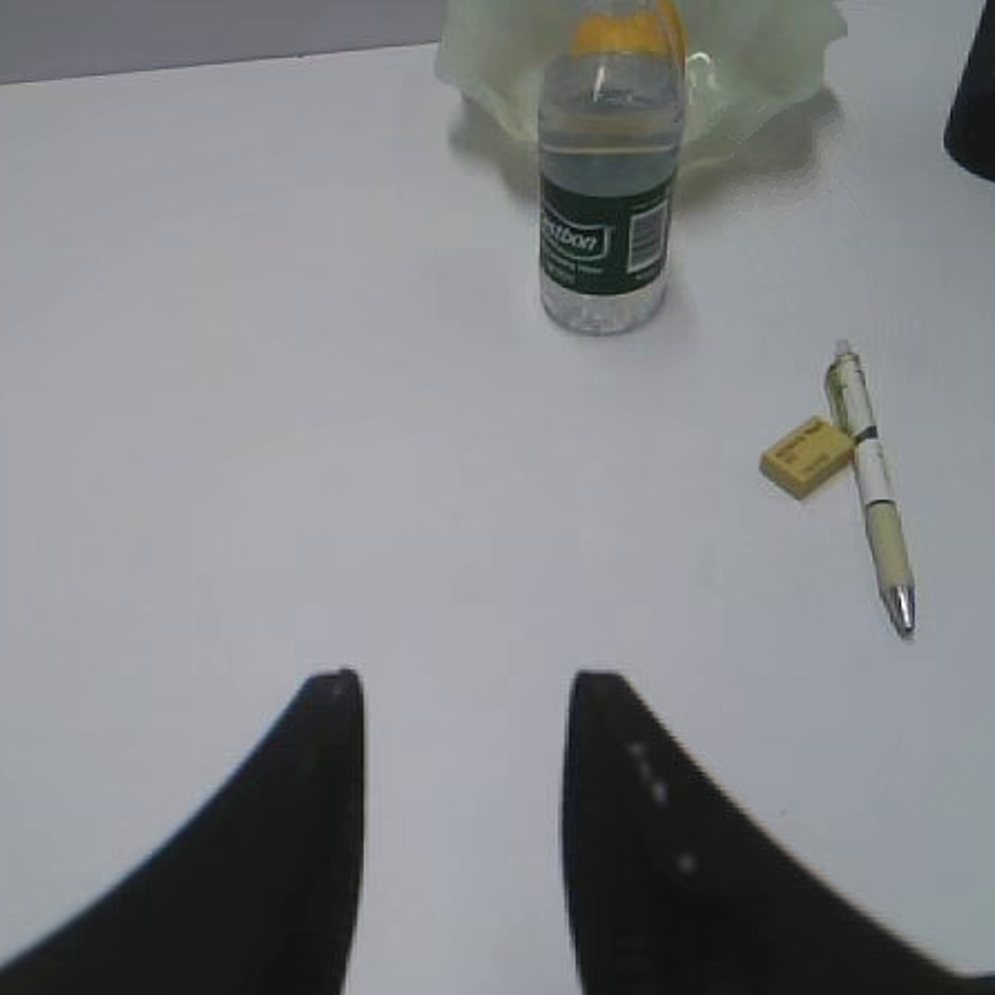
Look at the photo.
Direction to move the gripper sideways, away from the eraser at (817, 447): left.
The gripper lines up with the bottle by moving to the right.
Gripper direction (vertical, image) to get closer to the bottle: up.
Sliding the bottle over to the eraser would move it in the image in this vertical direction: down.
